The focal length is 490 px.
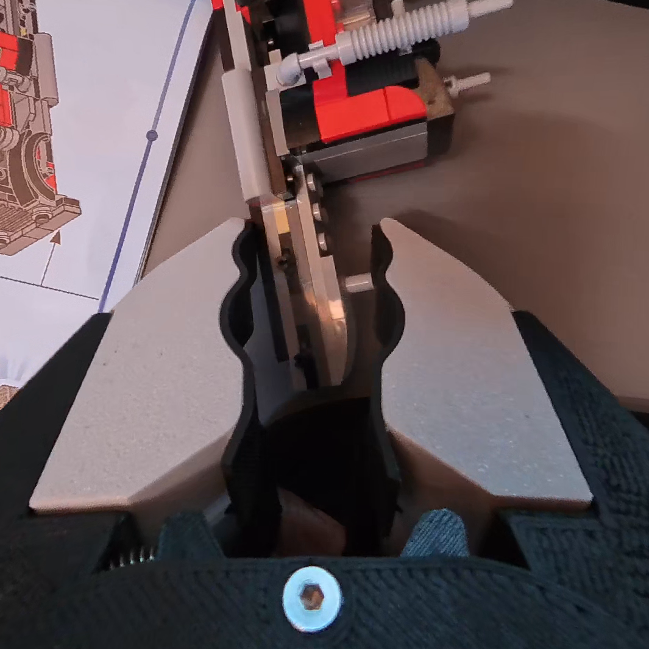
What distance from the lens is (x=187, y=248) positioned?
0.358 feet

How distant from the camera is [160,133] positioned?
14.1 cm

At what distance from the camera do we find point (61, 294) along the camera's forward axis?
13.5cm

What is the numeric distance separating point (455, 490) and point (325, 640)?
0.084 ft

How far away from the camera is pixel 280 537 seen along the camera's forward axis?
13.0cm

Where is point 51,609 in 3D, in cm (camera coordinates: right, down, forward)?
(-2.7, 2.8, 5.2)

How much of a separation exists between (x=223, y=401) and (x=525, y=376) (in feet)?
0.159

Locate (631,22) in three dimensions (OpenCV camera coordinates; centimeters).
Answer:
(12.0, -12.0, 18.1)

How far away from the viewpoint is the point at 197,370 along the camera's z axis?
8.2cm

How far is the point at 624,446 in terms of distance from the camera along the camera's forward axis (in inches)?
2.84

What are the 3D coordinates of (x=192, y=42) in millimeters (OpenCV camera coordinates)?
(-42, -90, 144)

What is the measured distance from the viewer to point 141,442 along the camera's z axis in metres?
0.072

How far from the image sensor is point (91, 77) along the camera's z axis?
0.450 feet

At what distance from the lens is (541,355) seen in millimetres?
85
